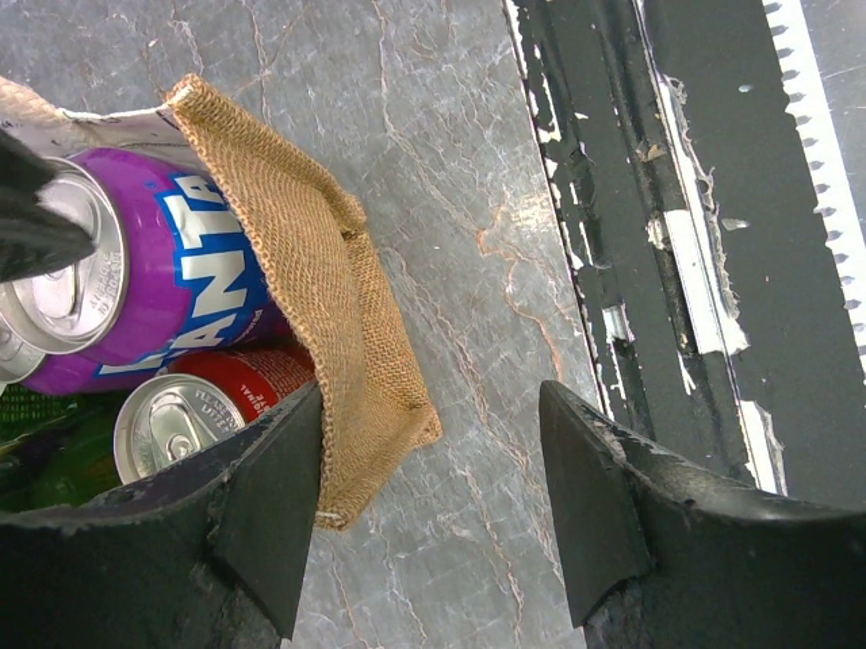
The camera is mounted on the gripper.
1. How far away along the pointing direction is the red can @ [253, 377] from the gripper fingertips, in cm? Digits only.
2.4
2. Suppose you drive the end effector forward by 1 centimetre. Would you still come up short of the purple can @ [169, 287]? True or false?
True.
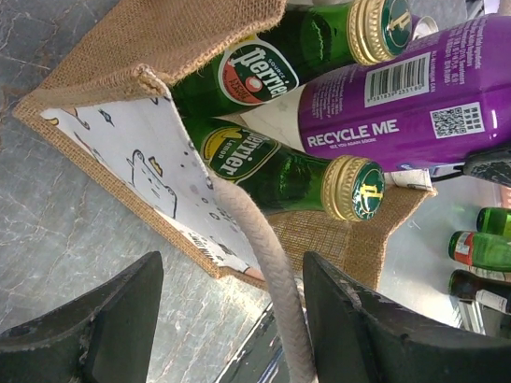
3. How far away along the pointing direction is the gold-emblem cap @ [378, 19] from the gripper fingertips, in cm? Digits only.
6.4
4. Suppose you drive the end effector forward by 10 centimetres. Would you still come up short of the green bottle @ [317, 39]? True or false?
False.
